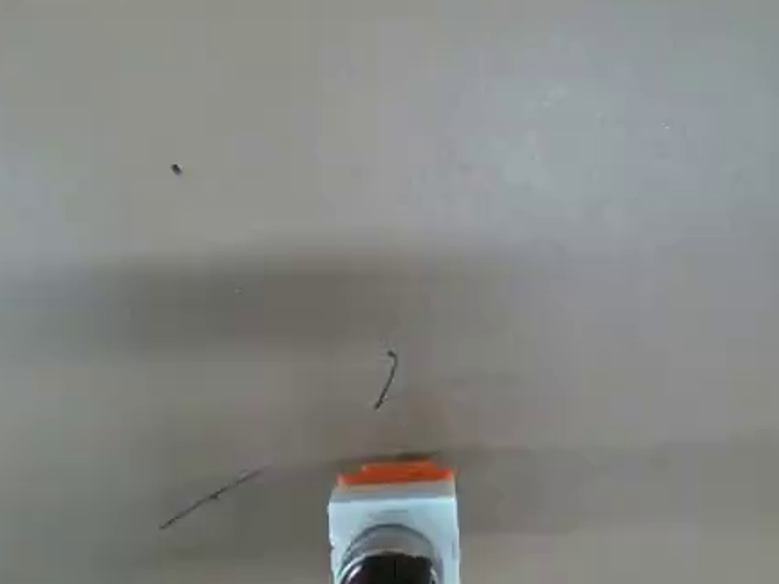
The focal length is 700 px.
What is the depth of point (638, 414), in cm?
24.0
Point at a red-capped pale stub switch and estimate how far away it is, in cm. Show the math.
Location: (411, 496)
Edges: (329, 531), (457, 527)
Size in the image = sqrt((457 - 329)^2 + (531 - 527)^2) = 128 px
Actual size: about 3.6 cm
Depth = focal length * actual size / size in the image = 700 * 3.6 / 128 = 19.7 cm
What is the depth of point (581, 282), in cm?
23.3
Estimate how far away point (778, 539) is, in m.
0.25
